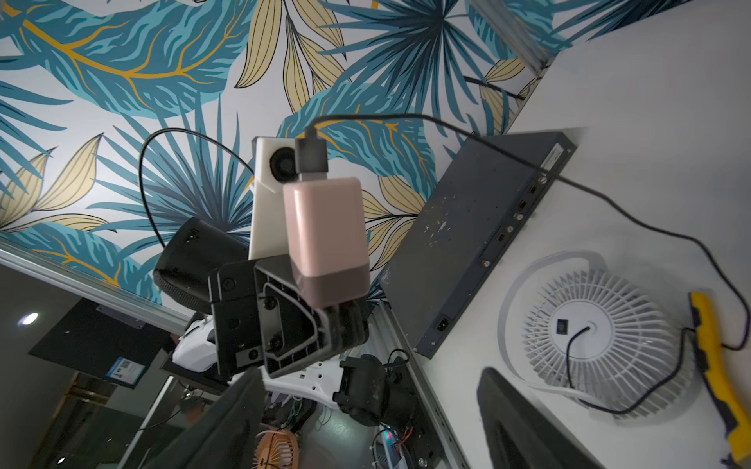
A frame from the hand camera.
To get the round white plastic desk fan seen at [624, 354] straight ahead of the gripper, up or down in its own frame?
Down
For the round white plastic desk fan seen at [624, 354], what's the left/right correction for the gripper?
Right: 0.223 m
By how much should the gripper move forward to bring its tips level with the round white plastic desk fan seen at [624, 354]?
0.101 m
